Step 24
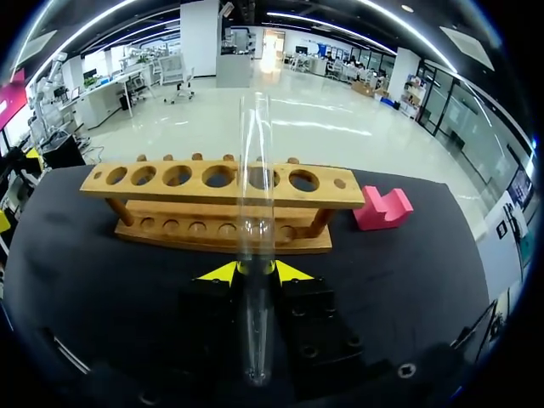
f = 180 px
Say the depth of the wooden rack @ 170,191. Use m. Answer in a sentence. The photo places the wooden rack @ 170,191 at a depth of 0.106 m.
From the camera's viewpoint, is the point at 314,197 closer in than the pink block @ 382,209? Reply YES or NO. YES.
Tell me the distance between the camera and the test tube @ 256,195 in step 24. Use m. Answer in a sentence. The camera depth at the test tube @ 256,195 in step 24 is 0.099 m.
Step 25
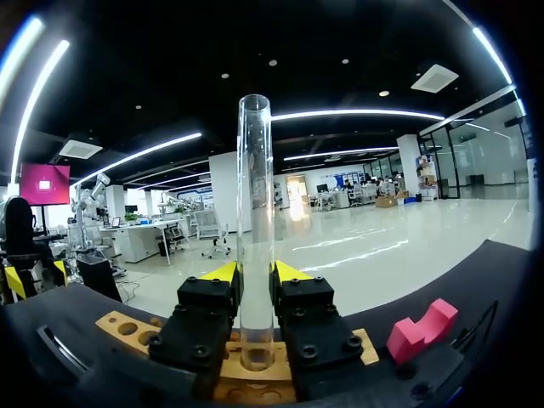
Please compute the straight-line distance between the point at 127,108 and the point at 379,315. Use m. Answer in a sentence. Measured in 3D, the distance from the point at 127,108 to the point at 379,315 is 3.793 m.
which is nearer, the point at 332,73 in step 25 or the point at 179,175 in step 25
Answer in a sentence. Weighing the point at 332,73 in step 25 against the point at 179,175 in step 25 for camera distance, the nearer is the point at 332,73 in step 25.
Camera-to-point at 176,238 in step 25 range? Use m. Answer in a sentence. By my estimate, the point at 176,238 in step 25 is 3.735 m from the camera.
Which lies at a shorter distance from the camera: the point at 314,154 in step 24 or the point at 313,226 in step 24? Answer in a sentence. Checking the point at 314,154 in step 24 against the point at 313,226 in step 24, the one with less depth is the point at 313,226 in step 24.
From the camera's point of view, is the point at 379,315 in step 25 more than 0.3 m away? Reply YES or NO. NO.
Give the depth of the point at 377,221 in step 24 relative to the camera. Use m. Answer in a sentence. The distance from the camera to the point at 377,221 in step 24 is 0.187 m.
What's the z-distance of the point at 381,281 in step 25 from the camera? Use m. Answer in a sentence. Measured from the camera, the point at 381,281 in step 25 is 1.417 m away.
